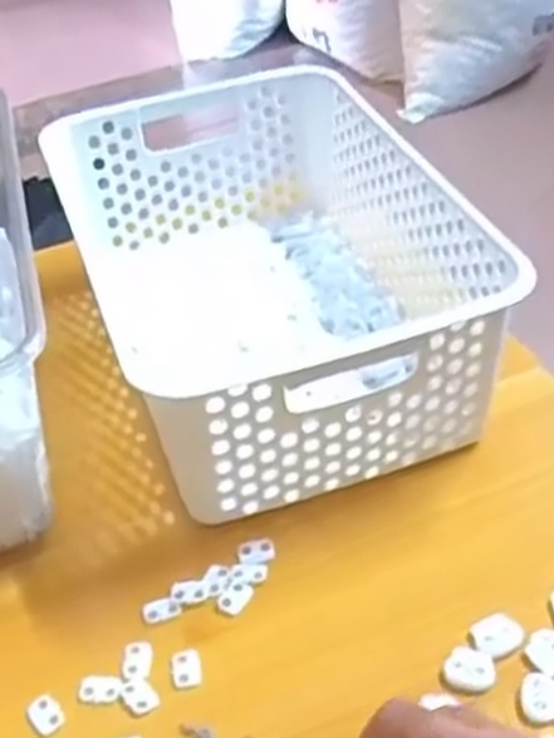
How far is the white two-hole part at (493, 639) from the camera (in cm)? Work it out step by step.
Edges: (468, 636), (525, 636)
True size: about 2.6 cm
Size in the image = 525 - 468 = 57 px
Focal length: about 1010 px
Distance = focal length * true size / size in the image = 1010 * 2.6 / 57 = 46.1 cm
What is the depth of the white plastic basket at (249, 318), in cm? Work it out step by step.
Edges: (239, 77), (383, 475)
True size: about 25.7 cm
Size in the image = sqrt((383 - 239)^2 + (475 - 77)^2) = 423 px
Distance = focal length * true size / size in the image = 1010 * 25.7 / 423 = 61.4 cm
